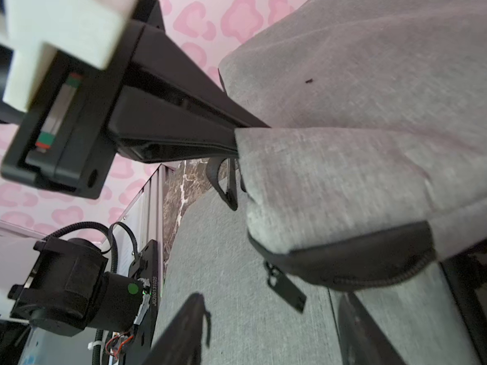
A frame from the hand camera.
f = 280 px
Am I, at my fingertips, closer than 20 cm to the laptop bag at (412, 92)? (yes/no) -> yes
